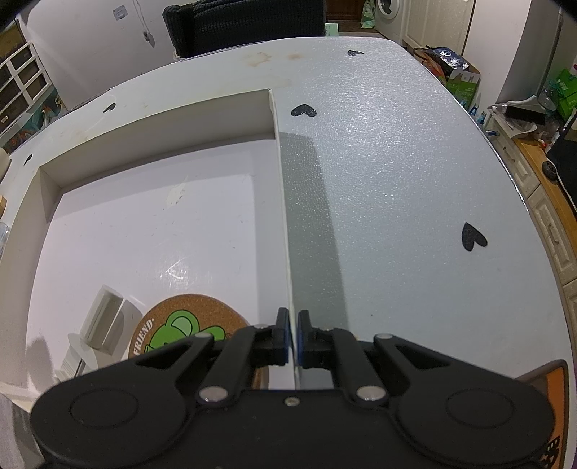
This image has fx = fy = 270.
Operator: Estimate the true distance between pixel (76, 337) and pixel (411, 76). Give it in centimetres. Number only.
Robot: 47.3
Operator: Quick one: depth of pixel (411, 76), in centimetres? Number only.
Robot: 29.1
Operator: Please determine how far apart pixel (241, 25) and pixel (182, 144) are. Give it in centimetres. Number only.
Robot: 42.8
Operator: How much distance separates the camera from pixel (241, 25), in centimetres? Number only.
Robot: 42.7
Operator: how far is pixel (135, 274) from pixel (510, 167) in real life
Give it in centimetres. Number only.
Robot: 156.6
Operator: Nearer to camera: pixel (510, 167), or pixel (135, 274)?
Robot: pixel (135, 274)
